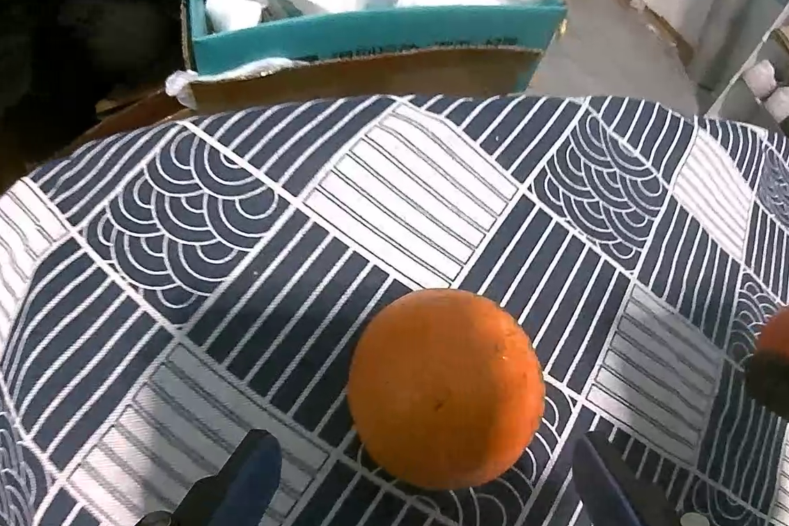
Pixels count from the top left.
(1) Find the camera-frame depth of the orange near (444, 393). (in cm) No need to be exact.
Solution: 11 centimetres
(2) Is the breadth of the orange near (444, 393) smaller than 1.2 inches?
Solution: No
